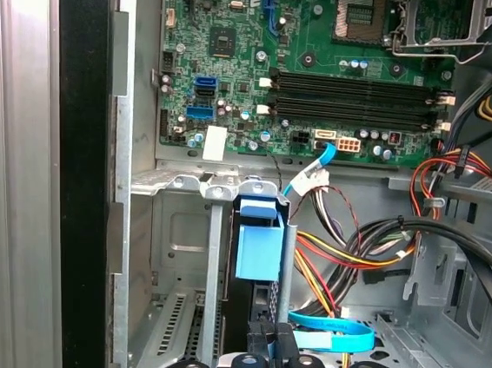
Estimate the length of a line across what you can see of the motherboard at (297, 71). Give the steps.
Real size ~ 24.4 cm
Edge pixels: (161, 62), (450, 83)
Size in pixels = sqrt((450 - 161)**2 + (83 - 62)**2) = 290 px
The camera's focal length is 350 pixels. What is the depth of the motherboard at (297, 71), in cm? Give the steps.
Distance from the camera = focal length * real size / size in pixels = 350 * 24.4 / 290 = 29.4 cm
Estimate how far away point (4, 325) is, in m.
0.334
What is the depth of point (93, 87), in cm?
13.3
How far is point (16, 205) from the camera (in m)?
0.315
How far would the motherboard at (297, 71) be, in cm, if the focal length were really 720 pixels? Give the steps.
Distance from the camera = focal length * real size / size in pixels = 720 * 24.4 / 290 = 60.6 cm
